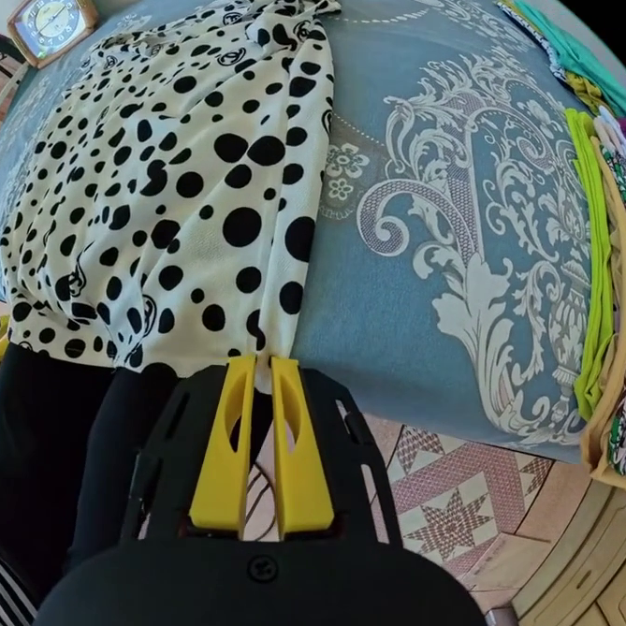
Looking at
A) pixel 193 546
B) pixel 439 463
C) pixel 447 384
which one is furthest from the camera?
pixel 439 463

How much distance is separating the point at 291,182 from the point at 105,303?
0.17 metres

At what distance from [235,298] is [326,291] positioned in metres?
0.06

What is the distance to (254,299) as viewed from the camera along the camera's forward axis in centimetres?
15.6

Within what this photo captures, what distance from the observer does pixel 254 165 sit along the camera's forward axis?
16.3 cm

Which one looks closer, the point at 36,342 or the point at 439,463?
the point at 36,342

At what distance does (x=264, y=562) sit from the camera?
0.121ft

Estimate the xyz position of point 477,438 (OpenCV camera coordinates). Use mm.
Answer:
(124, 82, 158)

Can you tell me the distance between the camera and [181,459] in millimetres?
60

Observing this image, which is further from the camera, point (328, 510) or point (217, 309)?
point (217, 309)

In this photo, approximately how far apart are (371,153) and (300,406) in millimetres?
176

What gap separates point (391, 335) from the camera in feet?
0.50

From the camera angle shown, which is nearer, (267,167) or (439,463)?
(267,167)

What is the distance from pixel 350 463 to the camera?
69 mm

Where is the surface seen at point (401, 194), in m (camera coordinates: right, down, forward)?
(0.060, -0.079, 0.166)

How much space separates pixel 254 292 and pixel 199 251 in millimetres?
46

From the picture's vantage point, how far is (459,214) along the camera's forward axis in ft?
0.53

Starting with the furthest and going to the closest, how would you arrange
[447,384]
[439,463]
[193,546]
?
[439,463] > [447,384] > [193,546]

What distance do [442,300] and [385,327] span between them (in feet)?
0.13

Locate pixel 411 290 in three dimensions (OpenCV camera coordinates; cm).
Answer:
(5.9, -1.5, 15.6)

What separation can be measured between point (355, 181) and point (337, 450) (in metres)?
0.16

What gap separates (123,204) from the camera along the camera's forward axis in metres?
0.17

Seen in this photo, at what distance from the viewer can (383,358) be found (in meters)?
0.15
